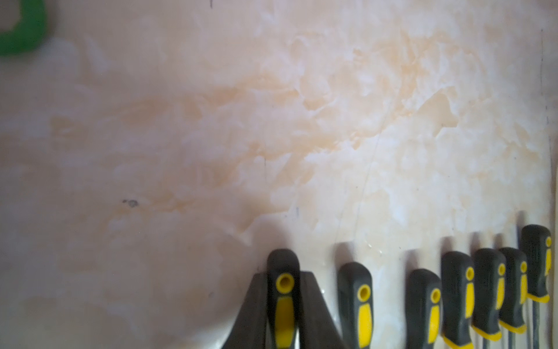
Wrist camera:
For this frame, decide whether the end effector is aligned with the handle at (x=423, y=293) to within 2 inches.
nope
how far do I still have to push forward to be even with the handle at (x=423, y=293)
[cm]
1.3
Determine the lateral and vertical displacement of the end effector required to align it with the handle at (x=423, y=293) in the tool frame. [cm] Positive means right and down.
(8.6, 2.8)
